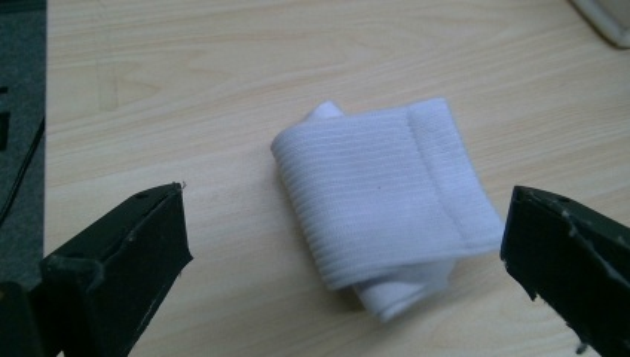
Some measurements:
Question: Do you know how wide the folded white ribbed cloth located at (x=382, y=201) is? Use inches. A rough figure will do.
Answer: 3 inches

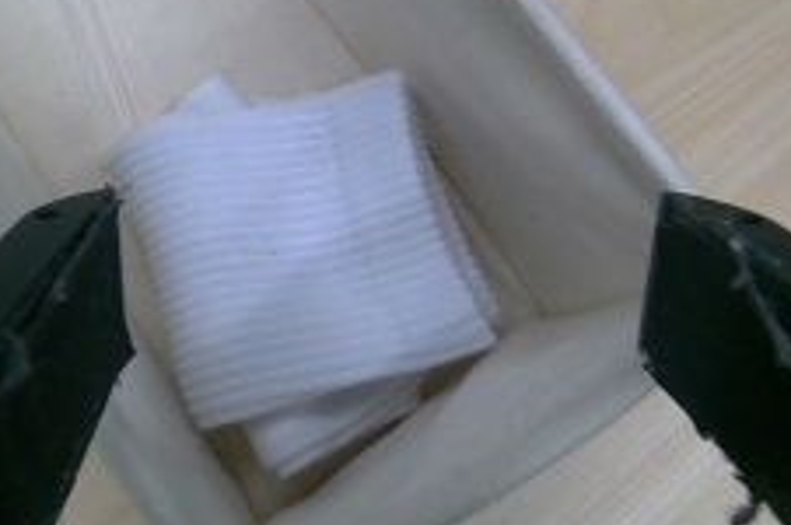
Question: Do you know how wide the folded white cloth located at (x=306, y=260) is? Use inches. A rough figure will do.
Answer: 3 inches

